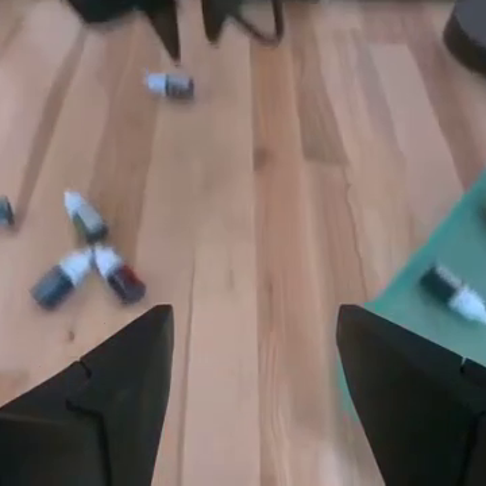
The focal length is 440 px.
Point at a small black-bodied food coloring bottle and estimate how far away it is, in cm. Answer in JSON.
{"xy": [58, 282], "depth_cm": 28.7}
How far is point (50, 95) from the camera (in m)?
0.419
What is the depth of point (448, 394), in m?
0.064
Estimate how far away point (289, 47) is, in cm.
47.0
